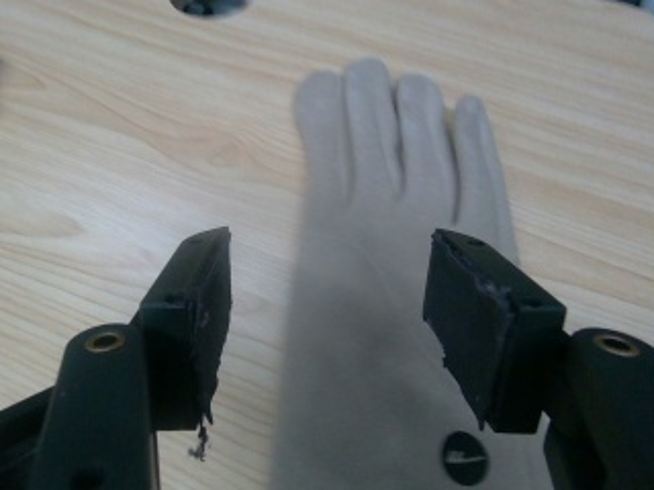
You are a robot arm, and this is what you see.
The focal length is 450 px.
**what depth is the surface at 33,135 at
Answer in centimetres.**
About 19.5 centimeters

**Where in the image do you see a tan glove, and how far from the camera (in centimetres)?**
405,254, 18.3 centimeters

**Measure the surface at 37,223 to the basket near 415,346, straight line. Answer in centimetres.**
Not in frame

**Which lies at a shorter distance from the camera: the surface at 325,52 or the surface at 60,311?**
The surface at 60,311

